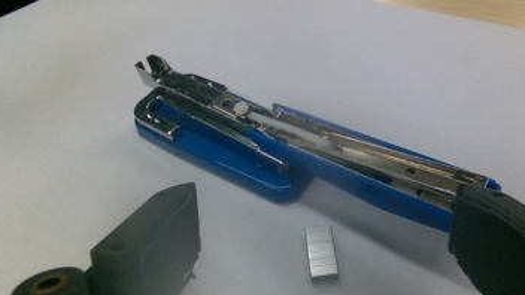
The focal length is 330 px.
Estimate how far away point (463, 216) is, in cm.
8.7
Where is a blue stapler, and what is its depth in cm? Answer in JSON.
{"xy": [270, 148], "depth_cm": 16.5}
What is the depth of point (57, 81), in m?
0.281
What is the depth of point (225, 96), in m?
0.186
